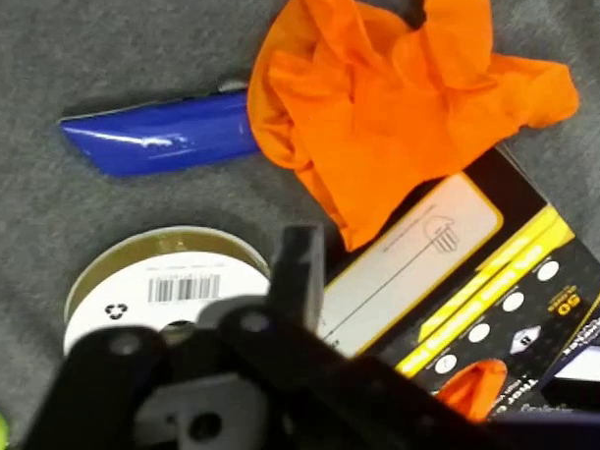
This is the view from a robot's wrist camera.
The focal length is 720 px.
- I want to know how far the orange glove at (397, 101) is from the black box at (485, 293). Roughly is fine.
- 0.09 m or so.
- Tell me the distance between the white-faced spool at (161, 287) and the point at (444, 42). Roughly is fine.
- About 0.16 m, straight-line.
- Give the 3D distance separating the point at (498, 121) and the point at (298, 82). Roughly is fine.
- That's roughly 0.09 m.
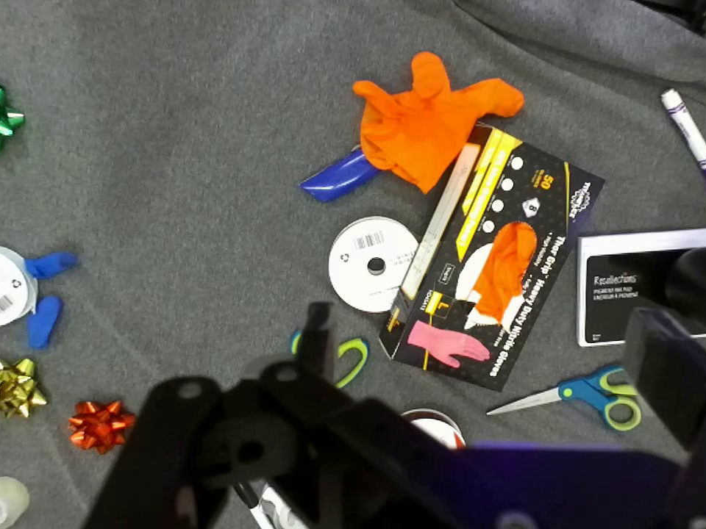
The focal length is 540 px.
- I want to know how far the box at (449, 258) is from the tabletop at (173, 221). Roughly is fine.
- 0.29 m or so.
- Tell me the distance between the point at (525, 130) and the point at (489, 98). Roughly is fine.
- About 0.06 m, straight-line.
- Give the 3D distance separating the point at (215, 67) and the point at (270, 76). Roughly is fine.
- That's roughly 0.05 m.
